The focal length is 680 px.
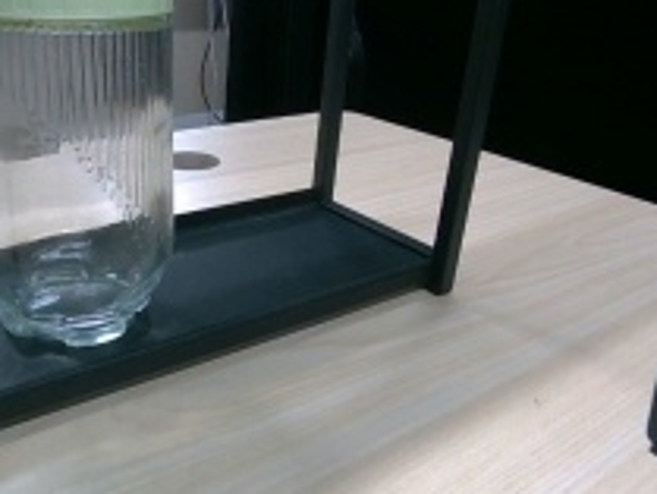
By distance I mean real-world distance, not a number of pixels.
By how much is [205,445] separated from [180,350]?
1.79 inches

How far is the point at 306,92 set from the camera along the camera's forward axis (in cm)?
153.9

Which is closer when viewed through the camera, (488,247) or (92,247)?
(92,247)

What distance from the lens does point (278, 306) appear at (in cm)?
29.5

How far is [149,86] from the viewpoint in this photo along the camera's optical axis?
0.734ft

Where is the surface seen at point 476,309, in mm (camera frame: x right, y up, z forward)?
(73, -32, 350)

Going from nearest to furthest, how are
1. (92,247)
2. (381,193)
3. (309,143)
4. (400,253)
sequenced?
1. (92,247)
2. (400,253)
3. (381,193)
4. (309,143)

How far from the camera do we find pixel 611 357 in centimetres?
32.0

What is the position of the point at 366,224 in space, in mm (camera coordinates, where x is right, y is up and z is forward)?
(20, 12, 392)

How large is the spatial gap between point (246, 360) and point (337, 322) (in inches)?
2.19

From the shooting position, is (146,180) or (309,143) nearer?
(146,180)

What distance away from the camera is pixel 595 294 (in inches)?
14.96

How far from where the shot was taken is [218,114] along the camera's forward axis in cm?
184.8

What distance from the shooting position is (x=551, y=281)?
1.275 ft

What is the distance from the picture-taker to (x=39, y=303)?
234mm

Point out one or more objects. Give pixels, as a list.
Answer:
- glass jar (58, 177)

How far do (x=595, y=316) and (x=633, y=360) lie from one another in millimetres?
38

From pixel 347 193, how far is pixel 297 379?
0.237 m
